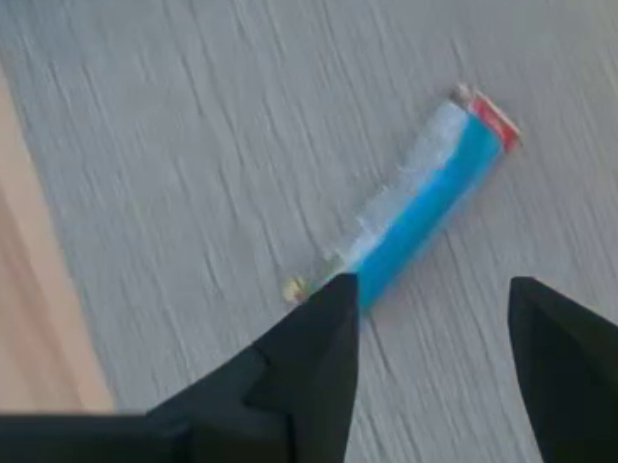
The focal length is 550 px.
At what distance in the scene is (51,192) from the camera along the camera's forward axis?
0.295 meters

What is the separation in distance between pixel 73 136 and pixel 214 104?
2.89 inches

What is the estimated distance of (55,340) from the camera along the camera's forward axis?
30.0cm

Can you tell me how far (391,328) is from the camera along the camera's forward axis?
262 millimetres

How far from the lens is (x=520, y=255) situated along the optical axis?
25.0 cm

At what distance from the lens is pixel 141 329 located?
284 mm

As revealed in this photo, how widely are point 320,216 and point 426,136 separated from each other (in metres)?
0.065

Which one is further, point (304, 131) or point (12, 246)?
point (12, 246)

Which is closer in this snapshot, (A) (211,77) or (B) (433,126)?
(B) (433,126)

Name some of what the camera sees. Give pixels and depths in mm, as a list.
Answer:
- blue-and-white granola bar (411, 204): 231 mm

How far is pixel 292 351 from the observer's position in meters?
0.071

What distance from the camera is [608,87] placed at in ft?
0.784

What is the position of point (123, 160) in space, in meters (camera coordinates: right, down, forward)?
(-0.090, -0.036, 0.286)

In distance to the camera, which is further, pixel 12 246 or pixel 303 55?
pixel 12 246

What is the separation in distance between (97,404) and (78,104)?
14.8 centimetres

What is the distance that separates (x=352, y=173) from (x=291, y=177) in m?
0.029

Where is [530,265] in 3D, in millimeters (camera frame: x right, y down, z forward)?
(105, 16, 249)

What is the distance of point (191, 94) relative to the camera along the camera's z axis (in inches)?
10.93
